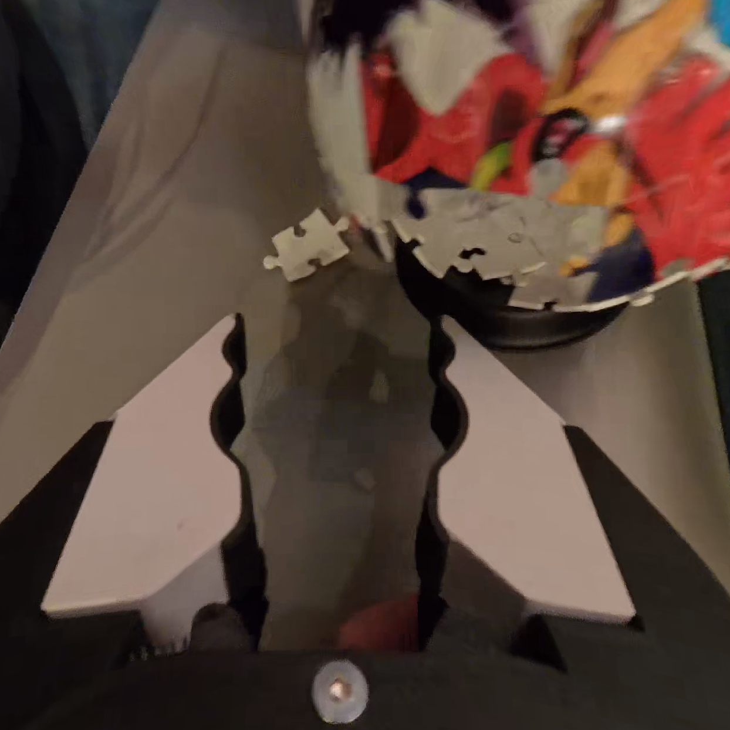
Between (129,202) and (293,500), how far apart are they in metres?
0.169

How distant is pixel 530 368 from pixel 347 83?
11.4 cm

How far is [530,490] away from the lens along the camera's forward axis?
8.0 centimetres

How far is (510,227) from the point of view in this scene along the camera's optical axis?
92mm

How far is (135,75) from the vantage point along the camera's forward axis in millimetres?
266

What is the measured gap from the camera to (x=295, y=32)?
26.3 cm

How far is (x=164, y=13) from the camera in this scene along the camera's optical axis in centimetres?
28.7

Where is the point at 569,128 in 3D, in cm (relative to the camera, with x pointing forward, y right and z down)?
(7.7, 3.2, -3.8)

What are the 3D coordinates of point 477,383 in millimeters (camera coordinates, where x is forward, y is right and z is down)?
(105, 24, 4)

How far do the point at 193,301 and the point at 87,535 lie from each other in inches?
5.68

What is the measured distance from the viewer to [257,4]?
0.913 ft

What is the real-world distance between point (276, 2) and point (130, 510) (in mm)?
313

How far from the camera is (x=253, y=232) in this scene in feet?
0.687

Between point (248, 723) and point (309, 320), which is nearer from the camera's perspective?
point (248, 723)

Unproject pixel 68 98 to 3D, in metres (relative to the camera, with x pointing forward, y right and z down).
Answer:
(0.265, -0.173, -0.155)

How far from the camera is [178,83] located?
25.8 centimetres

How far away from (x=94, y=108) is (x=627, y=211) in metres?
0.305

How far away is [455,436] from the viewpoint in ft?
0.321
